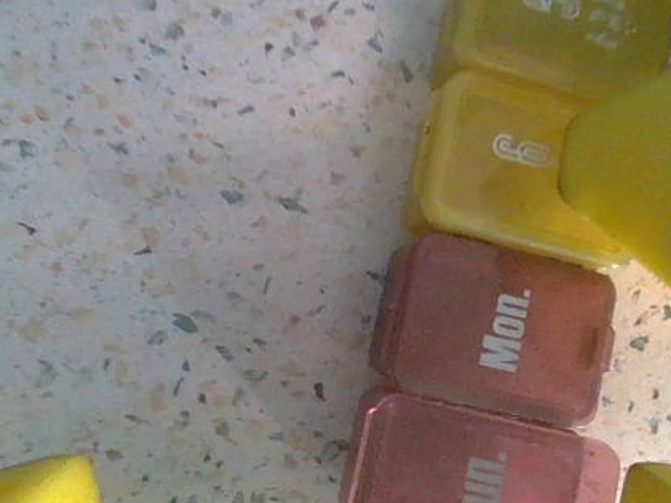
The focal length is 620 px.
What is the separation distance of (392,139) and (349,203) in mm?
16

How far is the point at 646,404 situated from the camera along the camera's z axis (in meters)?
0.134

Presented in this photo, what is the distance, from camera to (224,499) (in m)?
0.119

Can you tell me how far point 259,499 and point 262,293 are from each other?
0.132 ft

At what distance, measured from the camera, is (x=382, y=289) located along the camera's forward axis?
0.127 meters

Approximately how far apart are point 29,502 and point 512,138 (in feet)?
0.301

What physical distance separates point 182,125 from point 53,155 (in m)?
0.025

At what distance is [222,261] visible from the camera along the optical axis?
0.403ft

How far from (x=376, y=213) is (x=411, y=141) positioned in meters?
0.017

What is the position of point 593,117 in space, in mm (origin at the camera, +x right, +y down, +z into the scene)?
(42, -22, 100)

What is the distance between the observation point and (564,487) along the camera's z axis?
10.4 centimetres

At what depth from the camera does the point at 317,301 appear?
0.125 m

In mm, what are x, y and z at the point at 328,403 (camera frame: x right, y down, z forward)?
(-1, 30, 124)

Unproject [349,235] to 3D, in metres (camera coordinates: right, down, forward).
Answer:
(0.003, -0.003, 0.127)

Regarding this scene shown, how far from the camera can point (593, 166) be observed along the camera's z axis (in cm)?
9.9

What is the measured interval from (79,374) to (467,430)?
7.2 centimetres

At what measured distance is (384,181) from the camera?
0.424ft

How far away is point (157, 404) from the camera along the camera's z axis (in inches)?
4.68
